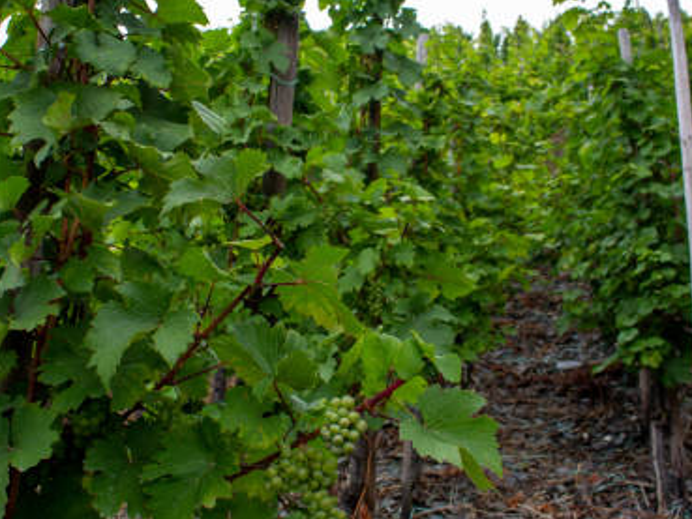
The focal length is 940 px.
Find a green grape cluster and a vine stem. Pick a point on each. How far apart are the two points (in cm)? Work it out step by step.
Green grape cluster: at (308, 480), depth ≈ 147.2 cm
Vine stem: at (315, 433), depth ≈ 142.4 cm
Difference across the image ≈ 8.6 cm
Depth difference = 147.2 - 142.4 = 4.8 cm
Total distance = √(difference across the image² + depth difference²) = √(8.6² + 4.8²) = 9.8 cm
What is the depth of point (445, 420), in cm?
130.7
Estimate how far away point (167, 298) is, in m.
1.37
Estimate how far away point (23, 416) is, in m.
1.32
